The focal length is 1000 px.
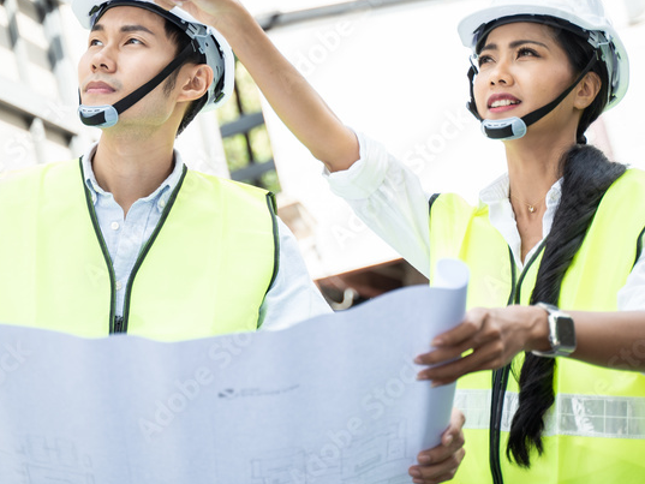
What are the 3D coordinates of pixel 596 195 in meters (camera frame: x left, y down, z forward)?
(-0.49, -0.08, 1.83)

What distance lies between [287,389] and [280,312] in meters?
0.51

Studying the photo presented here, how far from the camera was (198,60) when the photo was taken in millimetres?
2111

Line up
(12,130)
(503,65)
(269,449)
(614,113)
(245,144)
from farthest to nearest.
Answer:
(245,144)
(614,113)
(12,130)
(503,65)
(269,449)

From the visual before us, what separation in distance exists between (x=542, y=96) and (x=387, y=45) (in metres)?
5.88

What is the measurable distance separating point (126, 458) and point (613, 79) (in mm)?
1385

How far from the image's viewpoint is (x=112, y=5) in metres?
2.00

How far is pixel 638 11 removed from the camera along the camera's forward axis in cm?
729

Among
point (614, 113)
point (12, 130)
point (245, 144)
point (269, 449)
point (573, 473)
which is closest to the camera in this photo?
point (269, 449)

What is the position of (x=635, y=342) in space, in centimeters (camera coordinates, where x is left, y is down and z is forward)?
(-45, 14, 146)

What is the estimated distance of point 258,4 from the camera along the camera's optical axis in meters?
8.02

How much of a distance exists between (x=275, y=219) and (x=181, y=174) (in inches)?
9.3

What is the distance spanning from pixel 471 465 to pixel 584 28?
0.93m

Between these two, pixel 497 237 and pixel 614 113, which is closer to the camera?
pixel 497 237

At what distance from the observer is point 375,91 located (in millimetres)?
7780

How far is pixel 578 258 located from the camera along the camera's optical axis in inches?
69.3

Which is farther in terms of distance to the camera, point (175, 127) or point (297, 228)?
point (297, 228)

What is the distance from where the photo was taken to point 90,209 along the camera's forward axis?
1.81 metres

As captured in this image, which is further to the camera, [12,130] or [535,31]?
[12,130]

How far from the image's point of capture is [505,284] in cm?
183

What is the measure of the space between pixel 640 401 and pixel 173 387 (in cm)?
85

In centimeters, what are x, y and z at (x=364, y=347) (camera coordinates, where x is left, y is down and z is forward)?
(-5, 13, 123)

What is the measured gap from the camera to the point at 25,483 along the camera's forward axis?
4.35 ft
